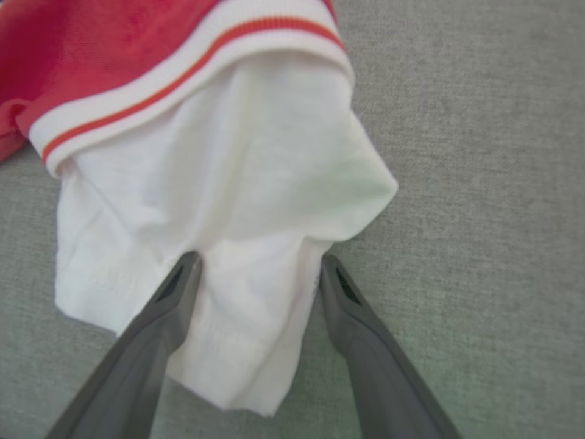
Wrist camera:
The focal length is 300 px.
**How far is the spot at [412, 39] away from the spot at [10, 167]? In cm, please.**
Just about 17.1 centimeters.

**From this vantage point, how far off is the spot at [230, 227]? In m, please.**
It's roughly 0.089 meters from the lens.

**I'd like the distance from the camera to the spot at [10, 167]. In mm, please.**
Depth: 110 millimeters.

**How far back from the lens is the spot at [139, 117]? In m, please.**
0.077 meters from the camera.

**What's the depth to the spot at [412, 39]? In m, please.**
It's roughly 0.118 meters from the lens.

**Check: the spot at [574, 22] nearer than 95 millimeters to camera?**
No.

